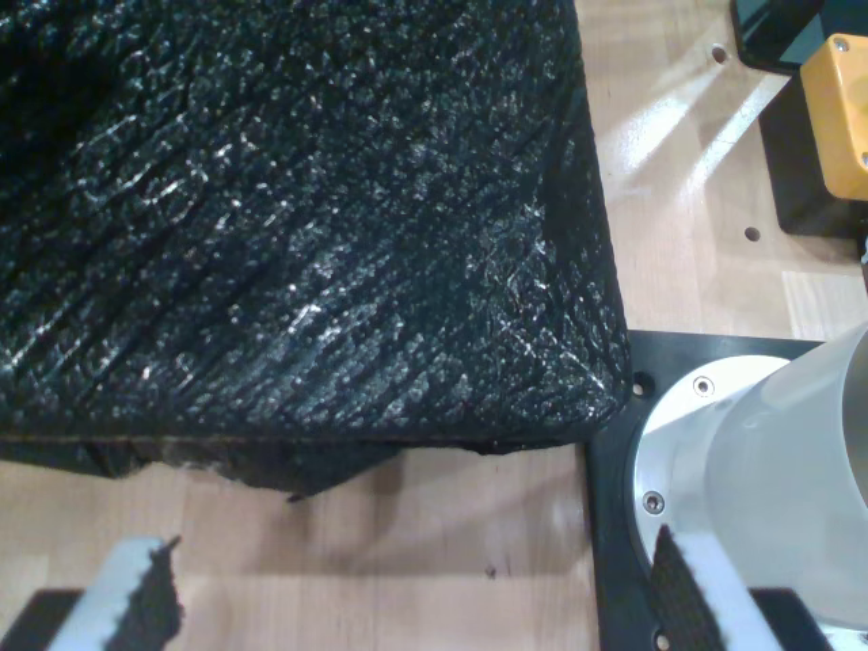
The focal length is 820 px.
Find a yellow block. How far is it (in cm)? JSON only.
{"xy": [836, 71], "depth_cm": 34.6}
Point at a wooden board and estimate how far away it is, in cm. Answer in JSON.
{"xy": [444, 549], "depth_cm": 31.2}
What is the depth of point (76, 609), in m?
0.106
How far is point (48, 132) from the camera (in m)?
0.229
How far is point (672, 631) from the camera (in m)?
0.119
